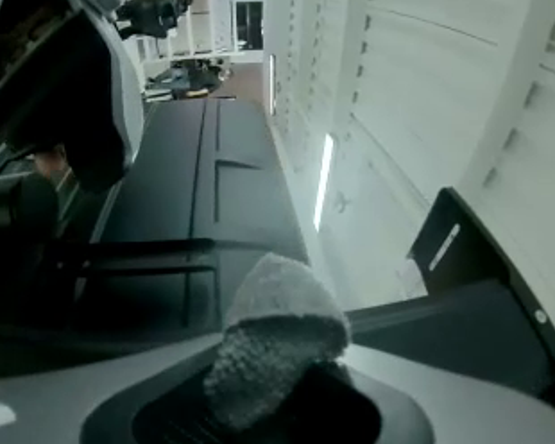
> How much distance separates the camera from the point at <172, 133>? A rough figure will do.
roughly 439 mm
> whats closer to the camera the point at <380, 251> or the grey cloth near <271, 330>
the grey cloth near <271, 330>
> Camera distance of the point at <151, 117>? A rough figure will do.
roughly 478 mm
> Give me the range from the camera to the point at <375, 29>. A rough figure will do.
roughly 1974 mm
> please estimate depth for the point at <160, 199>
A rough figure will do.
roughly 323 mm
